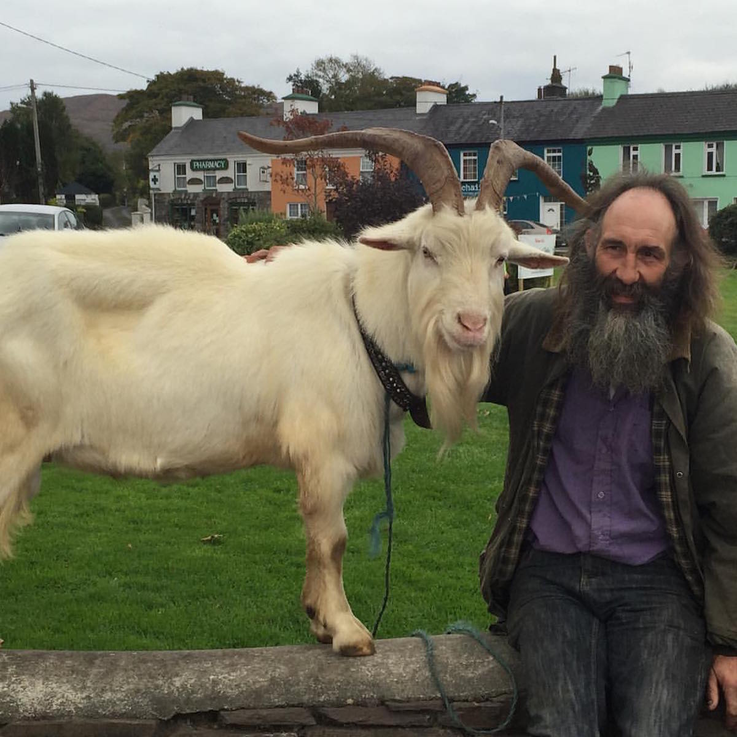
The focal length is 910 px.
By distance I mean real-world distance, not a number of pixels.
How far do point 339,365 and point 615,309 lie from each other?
3.25 feet

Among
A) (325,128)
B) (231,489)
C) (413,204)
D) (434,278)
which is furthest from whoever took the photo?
(325,128)

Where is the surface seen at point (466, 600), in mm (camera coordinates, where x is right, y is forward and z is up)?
(519, 4805, -1229)

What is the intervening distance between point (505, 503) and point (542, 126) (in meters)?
38.8

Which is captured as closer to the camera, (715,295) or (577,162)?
(715,295)

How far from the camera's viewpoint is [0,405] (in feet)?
10.2

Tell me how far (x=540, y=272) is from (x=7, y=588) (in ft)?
22.1

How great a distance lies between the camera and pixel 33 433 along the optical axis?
3.13 meters

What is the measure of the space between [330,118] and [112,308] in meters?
40.3

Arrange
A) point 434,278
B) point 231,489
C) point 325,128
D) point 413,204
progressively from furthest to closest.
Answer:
point 325,128 → point 413,204 → point 231,489 → point 434,278

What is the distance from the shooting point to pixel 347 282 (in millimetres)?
3354

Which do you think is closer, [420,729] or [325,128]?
[420,729]

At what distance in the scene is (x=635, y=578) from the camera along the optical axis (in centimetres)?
309

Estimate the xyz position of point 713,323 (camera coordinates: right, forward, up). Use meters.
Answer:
(1.23, 3.24, 0.16)

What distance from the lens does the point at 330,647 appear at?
135 inches

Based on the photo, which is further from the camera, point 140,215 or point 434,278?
point 140,215

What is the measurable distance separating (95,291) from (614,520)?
199 centimetres

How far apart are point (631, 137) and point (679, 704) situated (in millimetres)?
38361

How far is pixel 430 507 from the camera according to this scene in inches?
246

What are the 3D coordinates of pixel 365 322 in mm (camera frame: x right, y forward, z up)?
(-12, 3223, 165)

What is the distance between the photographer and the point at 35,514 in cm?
613

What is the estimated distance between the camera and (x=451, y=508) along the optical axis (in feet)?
20.5

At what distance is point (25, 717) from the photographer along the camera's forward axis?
125 inches
